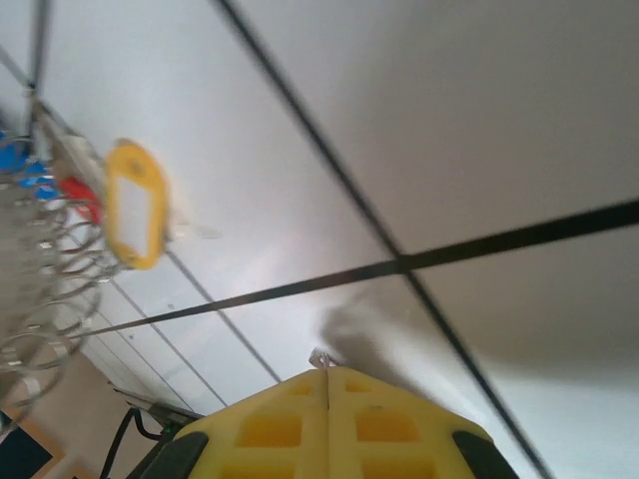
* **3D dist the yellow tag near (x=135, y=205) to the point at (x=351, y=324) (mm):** 79
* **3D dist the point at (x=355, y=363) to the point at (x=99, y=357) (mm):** 468
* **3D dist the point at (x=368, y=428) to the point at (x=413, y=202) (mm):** 42
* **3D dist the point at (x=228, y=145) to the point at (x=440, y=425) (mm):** 74
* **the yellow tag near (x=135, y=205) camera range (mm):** 128
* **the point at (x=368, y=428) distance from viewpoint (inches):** 2.8
